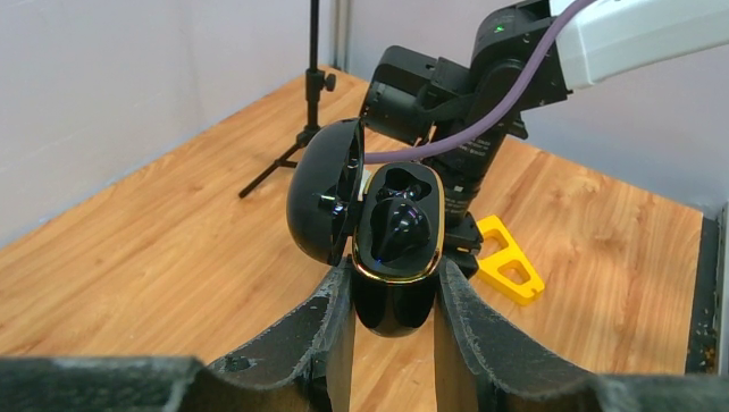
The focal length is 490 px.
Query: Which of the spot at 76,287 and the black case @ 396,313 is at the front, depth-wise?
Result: The black case @ 396,313
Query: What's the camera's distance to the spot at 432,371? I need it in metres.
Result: Approximately 0.485 m
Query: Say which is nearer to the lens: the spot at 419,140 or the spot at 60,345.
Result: The spot at 419,140
